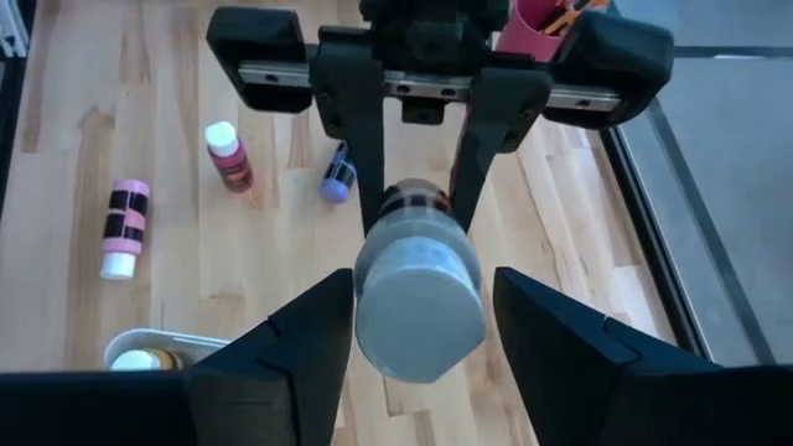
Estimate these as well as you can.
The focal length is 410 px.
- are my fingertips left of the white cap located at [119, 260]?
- No
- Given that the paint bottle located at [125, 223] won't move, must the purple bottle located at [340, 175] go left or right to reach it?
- Left
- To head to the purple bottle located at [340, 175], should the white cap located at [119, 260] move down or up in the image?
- Up
